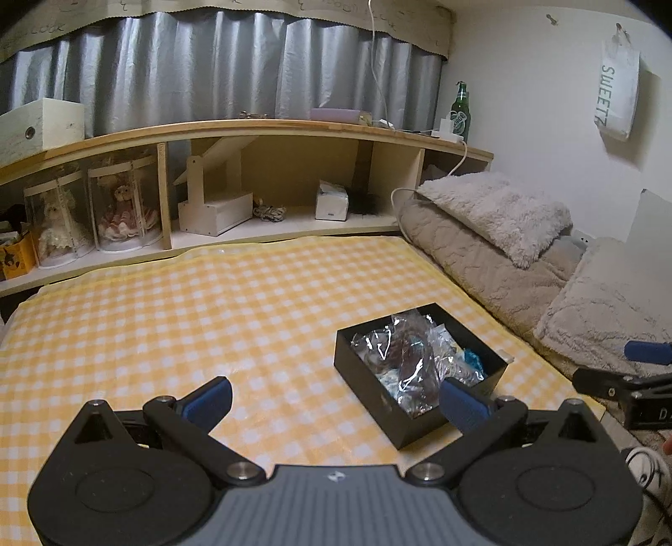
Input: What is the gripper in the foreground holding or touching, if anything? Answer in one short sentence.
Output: The gripper isn't holding anything.
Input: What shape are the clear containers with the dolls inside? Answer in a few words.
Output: Cylindrical, like upright tubes
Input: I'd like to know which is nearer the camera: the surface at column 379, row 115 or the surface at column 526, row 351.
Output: The surface at column 526, row 351
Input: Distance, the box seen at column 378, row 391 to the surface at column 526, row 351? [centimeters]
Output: 37.8cm
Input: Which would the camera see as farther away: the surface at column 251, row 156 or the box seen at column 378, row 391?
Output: The surface at column 251, row 156
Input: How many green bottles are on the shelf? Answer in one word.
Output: One
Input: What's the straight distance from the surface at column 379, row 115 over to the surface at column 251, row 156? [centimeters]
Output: 51.6cm
